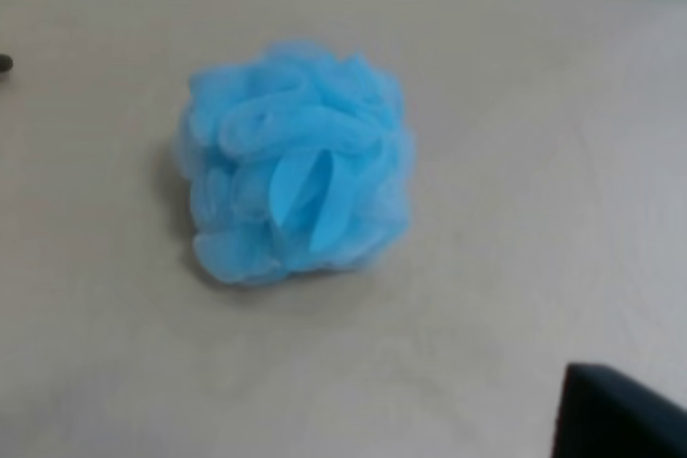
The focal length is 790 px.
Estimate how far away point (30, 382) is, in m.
0.426
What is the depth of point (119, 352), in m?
0.437
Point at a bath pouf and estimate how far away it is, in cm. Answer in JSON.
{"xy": [294, 148], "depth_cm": 39.9}
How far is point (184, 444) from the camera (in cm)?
40.6
